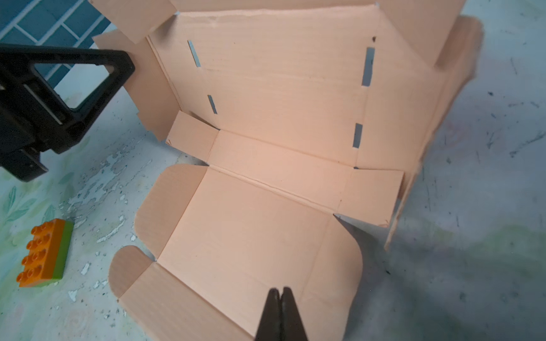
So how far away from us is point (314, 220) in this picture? The camera is separated from point (314, 220) by 6.8 inches.
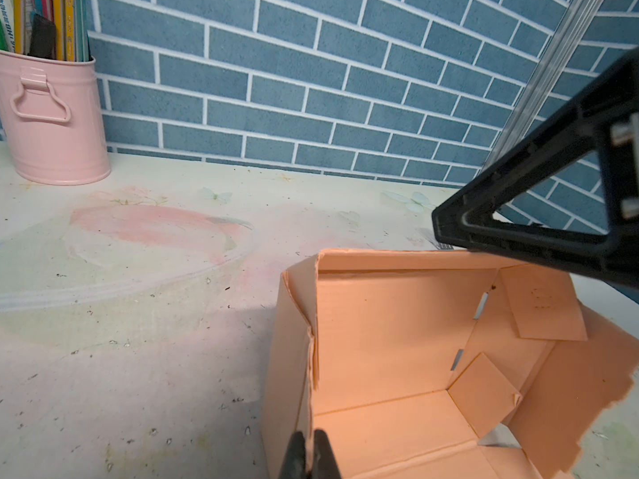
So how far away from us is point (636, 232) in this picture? The camera is separated from point (636, 232) by 3.7 inches.
